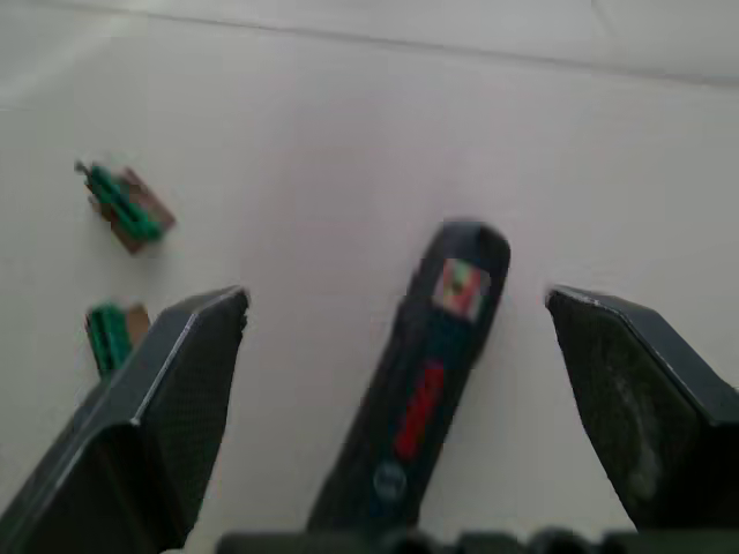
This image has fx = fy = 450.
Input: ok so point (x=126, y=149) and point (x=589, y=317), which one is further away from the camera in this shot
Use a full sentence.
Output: Depth comparison of point (x=126, y=149) and point (x=589, y=317): the farther is point (x=126, y=149).
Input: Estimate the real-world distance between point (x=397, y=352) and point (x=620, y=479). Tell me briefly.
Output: From point (x=397, y=352) to point (x=620, y=479) it is 9.8 centimetres.
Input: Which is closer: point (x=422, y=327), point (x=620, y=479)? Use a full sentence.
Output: In this photo, of point (x=422, y=327) and point (x=620, y=479), the one closer to the camera is point (x=620, y=479).
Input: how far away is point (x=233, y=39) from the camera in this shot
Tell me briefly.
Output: The camera's distance to point (x=233, y=39) comes out to 25.9 centimetres.
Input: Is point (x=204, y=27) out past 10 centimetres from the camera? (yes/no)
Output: Yes.
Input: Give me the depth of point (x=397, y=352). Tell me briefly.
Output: The camera's distance to point (x=397, y=352) comes out to 16.5 centimetres.
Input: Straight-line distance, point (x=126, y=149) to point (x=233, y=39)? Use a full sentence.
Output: The vector from point (x=126, y=149) to point (x=233, y=39) has a length of 8.8 centimetres.
